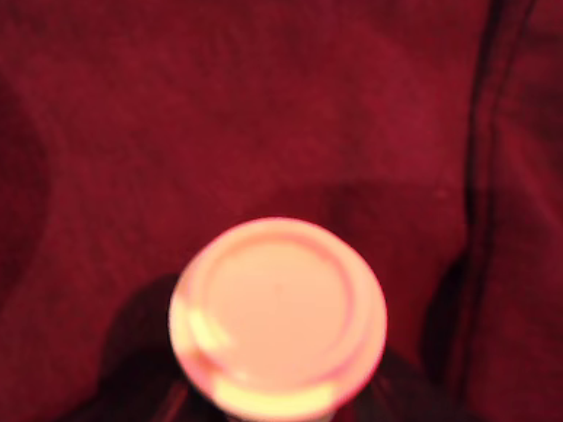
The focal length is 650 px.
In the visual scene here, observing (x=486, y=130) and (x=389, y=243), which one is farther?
(x=486, y=130)

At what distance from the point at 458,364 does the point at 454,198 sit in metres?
0.048

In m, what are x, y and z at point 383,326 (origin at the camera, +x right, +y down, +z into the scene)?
(0.017, 0.019, 0.109)

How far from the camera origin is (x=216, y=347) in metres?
0.103

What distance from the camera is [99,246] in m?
0.139

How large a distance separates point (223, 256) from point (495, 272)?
0.275 ft

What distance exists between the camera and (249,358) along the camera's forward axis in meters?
0.102

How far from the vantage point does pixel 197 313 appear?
0.104m

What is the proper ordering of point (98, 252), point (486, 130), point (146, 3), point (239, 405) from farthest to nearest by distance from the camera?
point (486, 130) > point (146, 3) > point (98, 252) > point (239, 405)

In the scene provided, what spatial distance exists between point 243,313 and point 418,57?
0.390 feet

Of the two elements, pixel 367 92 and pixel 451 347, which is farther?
pixel 367 92

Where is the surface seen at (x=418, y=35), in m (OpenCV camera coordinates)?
(0.041, -0.052, 0.198)

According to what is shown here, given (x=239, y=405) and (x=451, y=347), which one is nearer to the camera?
(x=239, y=405)

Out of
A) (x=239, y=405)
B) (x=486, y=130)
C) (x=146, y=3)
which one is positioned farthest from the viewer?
(x=486, y=130)

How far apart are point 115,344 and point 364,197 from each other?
7.3 cm

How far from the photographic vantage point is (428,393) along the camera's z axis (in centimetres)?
10.0

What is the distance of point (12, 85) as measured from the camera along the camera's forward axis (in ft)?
0.472

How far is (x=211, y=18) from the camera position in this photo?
17.0 centimetres

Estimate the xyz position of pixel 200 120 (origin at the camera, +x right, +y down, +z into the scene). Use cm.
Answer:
(-2.0, -2.2, 16.0)

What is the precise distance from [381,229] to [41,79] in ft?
0.294

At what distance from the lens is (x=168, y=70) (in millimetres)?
161

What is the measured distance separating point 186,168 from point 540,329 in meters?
0.093

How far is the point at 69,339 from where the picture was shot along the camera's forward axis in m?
0.130
